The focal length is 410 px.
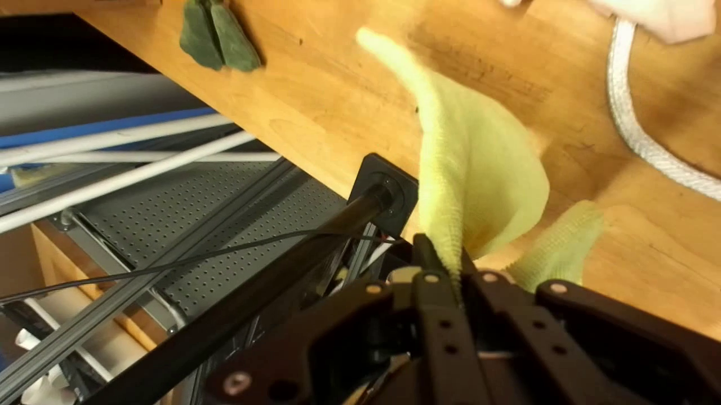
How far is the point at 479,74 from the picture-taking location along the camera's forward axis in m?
0.367

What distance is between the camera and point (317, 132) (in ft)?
1.626

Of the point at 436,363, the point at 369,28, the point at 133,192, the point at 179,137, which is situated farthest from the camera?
the point at 179,137

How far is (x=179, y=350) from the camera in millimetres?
262

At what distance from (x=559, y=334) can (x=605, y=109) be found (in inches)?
11.63

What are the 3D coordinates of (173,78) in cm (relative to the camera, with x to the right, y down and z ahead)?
(-27.1, -18.2, 59.5)

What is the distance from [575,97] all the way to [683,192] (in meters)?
0.110

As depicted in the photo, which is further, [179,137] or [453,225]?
[179,137]

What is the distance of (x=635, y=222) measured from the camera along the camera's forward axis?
1.148 feet

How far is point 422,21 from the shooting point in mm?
373

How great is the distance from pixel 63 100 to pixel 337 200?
2.753ft

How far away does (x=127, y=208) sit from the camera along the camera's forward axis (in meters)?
1.074

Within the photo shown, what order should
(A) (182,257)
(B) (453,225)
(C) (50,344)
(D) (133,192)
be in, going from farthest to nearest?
(D) (133,192), (A) (182,257), (C) (50,344), (B) (453,225)

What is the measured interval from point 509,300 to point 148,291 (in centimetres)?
95.0

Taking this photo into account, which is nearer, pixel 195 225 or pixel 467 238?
pixel 467 238

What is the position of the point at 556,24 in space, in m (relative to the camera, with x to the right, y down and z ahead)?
(0.150, -0.140, 0.320)

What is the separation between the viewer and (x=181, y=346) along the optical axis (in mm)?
265

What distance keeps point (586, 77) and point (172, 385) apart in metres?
0.367

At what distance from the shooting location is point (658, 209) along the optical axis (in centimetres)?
33.6

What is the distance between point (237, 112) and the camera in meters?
0.555

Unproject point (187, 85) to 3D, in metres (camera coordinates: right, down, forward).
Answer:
(-0.249, -0.170, 0.587)

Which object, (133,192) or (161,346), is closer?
(161,346)

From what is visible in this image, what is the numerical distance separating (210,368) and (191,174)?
56.2 cm
